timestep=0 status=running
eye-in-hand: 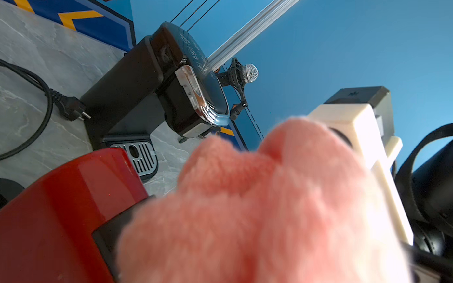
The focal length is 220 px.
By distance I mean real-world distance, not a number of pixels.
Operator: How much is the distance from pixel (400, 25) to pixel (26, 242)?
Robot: 35.6 in.
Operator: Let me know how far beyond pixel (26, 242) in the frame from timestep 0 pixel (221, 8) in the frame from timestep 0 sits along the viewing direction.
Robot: 19.3 in.
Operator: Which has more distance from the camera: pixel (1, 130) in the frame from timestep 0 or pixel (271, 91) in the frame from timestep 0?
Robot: Pixel (271, 91) in the frame from timestep 0.
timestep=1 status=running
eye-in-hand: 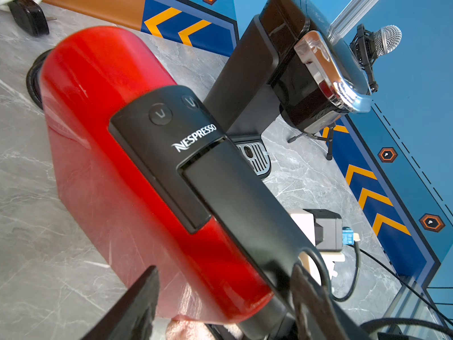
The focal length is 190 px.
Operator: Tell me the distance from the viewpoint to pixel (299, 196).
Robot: 17.8 in.
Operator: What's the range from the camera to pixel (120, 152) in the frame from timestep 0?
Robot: 8.7 in.
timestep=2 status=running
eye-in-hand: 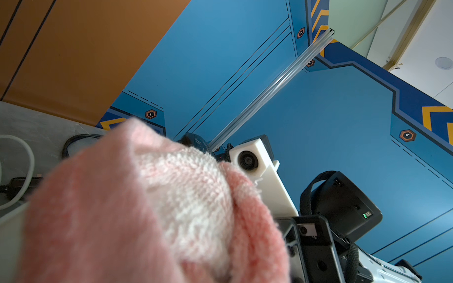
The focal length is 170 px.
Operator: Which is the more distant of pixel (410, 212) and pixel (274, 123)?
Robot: Pixel (274, 123).
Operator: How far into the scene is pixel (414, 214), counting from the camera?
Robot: 23.2 in.
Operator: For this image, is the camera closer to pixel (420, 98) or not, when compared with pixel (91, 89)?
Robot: No.
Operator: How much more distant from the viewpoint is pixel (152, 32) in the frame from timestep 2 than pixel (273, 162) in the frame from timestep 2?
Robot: 10.9 in.
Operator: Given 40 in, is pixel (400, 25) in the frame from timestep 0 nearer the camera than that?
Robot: Yes.
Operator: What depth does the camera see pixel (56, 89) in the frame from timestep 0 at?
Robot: 16.6 in.
